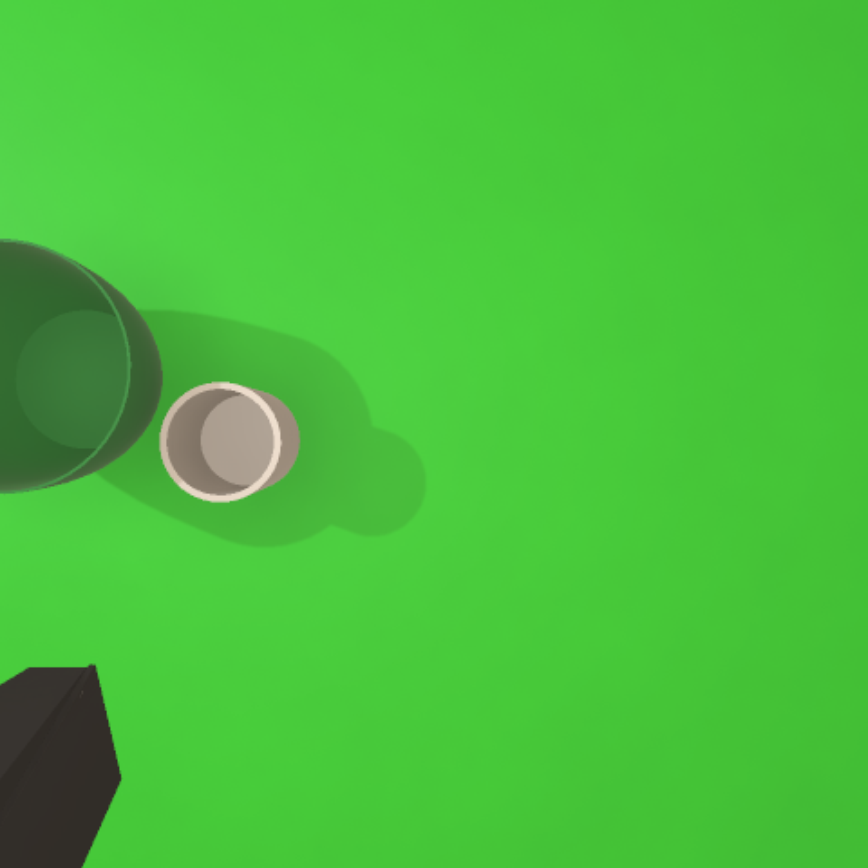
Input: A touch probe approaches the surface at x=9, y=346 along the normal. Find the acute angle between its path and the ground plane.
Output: 25°
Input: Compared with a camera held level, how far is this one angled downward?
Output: 88°
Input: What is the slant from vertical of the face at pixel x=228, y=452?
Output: 90°
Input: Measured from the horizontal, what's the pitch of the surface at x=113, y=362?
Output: 0°
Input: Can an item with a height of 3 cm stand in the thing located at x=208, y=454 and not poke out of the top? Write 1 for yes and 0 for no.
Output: 1
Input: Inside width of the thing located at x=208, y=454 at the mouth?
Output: 4 cm
